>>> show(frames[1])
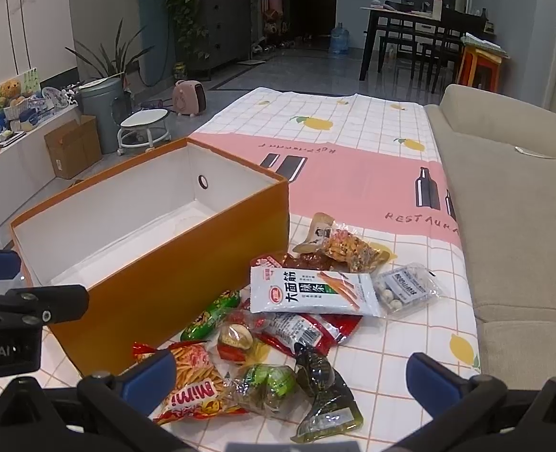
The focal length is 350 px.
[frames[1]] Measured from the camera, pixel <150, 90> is 110.4 inches away.
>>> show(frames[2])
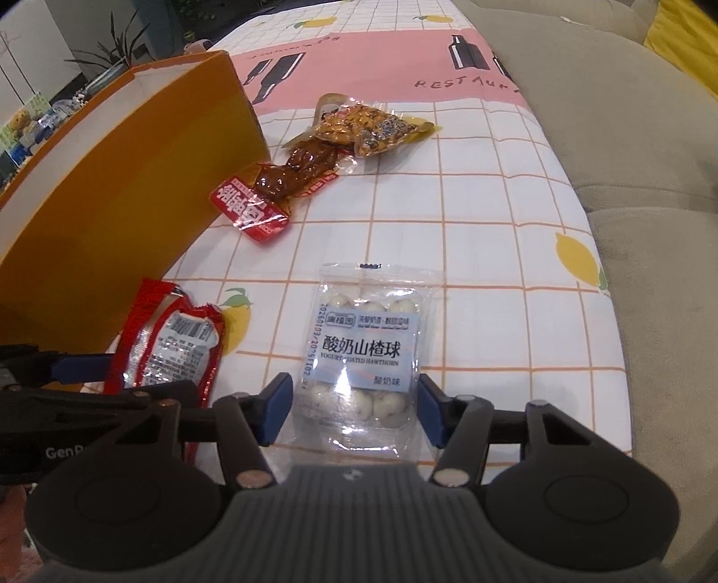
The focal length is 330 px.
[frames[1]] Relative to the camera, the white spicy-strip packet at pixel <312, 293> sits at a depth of 14.7 inches.
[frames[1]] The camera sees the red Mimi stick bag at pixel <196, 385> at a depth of 11.1 inches.
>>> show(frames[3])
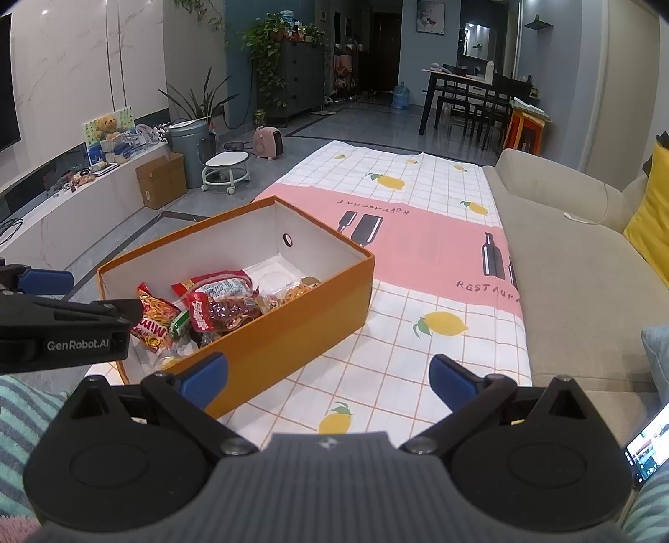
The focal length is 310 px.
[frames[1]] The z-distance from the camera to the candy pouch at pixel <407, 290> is 15.9 inches.
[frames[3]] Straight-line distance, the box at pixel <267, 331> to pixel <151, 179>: 63.8 inches.
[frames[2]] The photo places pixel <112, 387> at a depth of 6.7 inches.
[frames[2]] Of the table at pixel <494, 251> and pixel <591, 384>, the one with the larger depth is the table at pixel <494, 251>.
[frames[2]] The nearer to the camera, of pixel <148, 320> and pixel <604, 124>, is pixel <148, 320>.
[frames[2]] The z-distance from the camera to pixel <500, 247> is 7.8 inches.
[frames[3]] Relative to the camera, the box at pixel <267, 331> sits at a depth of 11.6 inches.
